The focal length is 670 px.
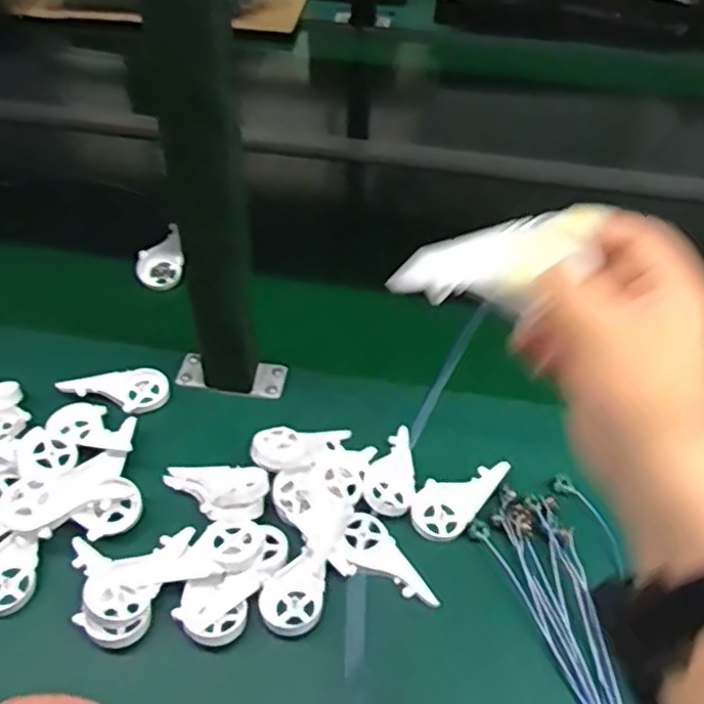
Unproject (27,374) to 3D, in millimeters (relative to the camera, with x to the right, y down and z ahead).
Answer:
(-295, 20, 612)

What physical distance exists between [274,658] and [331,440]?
18.5 centimetres

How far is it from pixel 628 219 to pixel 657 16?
1.066 metres

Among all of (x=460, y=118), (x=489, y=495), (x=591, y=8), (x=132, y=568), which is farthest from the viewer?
(x=460, y=118)

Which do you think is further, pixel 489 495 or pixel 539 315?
pixel 489 495

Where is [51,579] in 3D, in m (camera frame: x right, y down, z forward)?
(-0.220, 0.166, 0.492)

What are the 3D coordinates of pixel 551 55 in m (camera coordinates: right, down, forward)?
(0.377, -0.561, 1.274)

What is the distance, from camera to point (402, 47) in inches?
51.62

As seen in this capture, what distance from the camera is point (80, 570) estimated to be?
49.5cm

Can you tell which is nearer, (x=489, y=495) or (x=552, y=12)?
(x=489, y=495)

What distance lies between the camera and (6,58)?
1.211 m

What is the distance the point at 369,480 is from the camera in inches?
22.06

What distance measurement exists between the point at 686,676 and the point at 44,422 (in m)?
0.516

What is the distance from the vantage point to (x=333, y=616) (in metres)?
0.484

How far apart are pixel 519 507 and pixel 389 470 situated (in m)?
0.111

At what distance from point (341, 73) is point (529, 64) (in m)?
0.367

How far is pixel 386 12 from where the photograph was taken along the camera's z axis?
1.250 metres

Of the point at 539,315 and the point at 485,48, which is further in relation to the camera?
the point at 485,48

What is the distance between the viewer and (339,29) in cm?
125.8

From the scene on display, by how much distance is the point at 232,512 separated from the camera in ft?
1.700

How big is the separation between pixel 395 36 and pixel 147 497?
3.488 feet

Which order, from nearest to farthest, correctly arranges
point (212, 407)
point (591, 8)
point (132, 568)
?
point (132, 568) < point (212, 407) < point (591, 8)

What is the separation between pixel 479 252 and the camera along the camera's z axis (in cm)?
31.7
